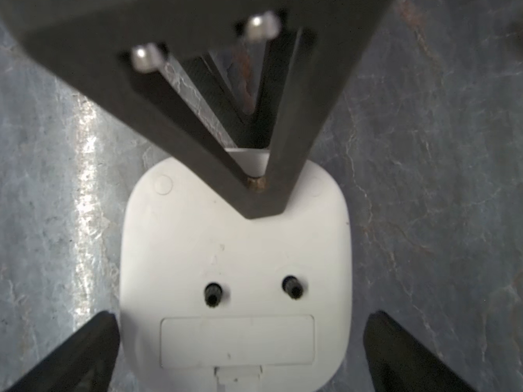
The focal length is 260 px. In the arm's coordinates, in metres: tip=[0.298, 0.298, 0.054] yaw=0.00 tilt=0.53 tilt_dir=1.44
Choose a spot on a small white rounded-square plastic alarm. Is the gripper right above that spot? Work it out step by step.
Small white rounded-square plastic alarm: at (251, 335)
Spot straight below the gripper: (240, 328)
Gap right in the picture ≈ 0.004 m
Gap up in the picture ≈ -0.002 m
Picture right, in the arm's axes = (cos(yaw), sin(yaw)) = (cos(0.00), sin(0.00)) = (1.000, 0.000)
Picture up, in the arm's axes = (-sin(yaw), cos(yaw)) = (0.000, 1.000)
Move = gap right × picture right + gap up × picture up = 0.004 × (1.000, 0.000) + (-0.002) × (0.000, 1.000) = (0.004, -0.002) m
Target = tip + move = (0.298, 0.298) + (0.004, -0.002) = (0.302, 0.296) m
Length of the move = √(0.004² + (-0.002)²) = 0.004 m
Lined up (within 0.02 m)? 0.004 < 0.02, so yes
